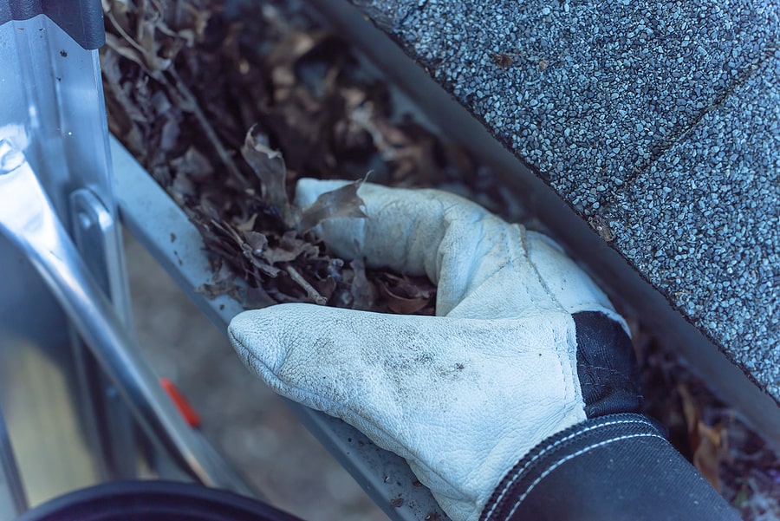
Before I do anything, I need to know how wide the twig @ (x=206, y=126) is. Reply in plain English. To fit around the twig @ (x=206, y=126), the fingers should spread 0.2 inches.
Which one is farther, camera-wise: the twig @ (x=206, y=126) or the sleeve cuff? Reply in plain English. In this photo, of the twig @ (x=206, y=126) and the sleeve cuff, the more distant one is the twig.
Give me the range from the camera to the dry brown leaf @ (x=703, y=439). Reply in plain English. From the viewpoint of this photo, the dry brown leaf @ (x=703, y=439) is 20.3 inches away.
